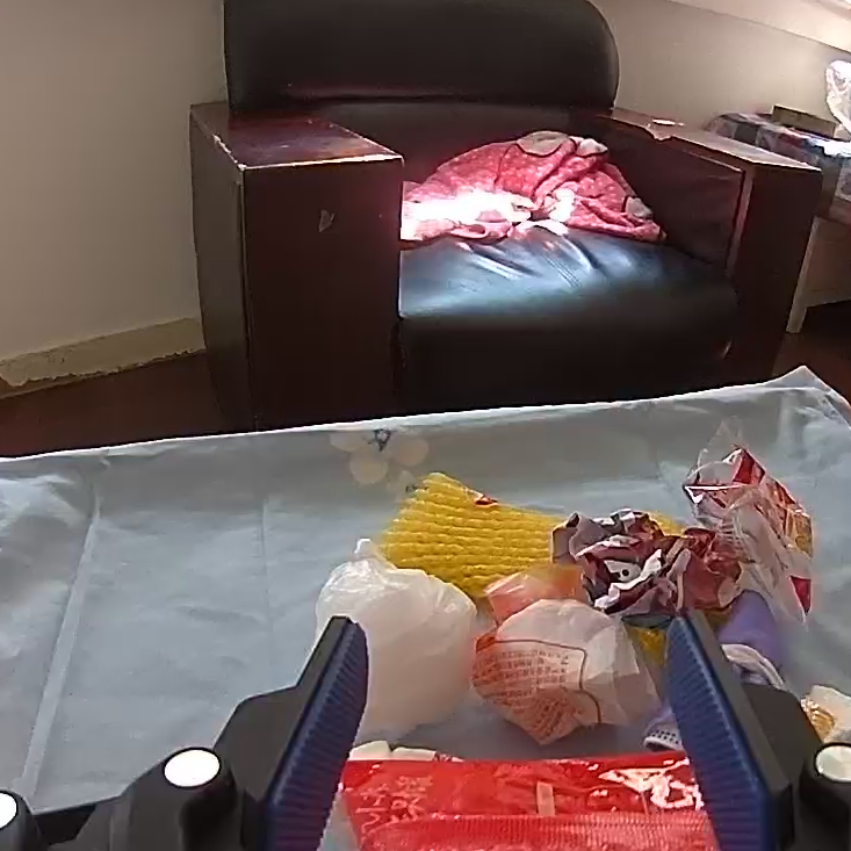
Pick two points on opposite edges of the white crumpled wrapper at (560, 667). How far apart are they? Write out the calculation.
Real span ≈ 4.8 cm
Opposite edges: (545, 599), (575, 732)
Apparent span = √((575 − 545)² + (732 − 599)²) = 136 px
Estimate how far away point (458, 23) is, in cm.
118.6
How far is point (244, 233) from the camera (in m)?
0.69
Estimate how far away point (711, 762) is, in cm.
9.4
